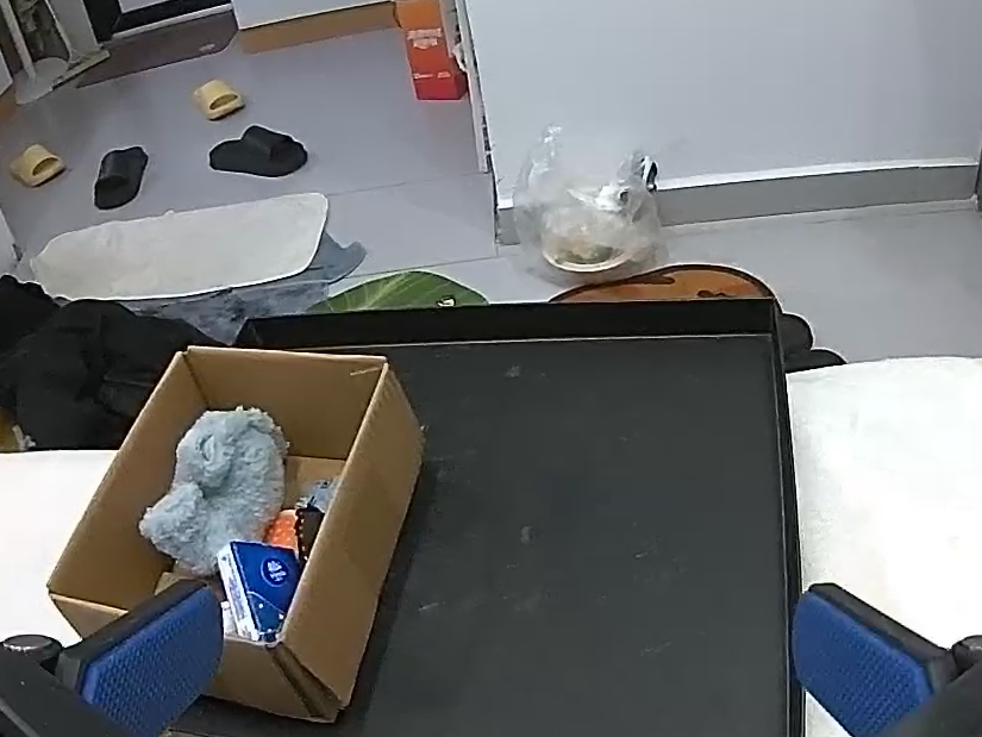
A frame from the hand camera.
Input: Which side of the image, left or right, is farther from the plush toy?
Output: Right
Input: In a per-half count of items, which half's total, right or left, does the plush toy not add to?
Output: Right
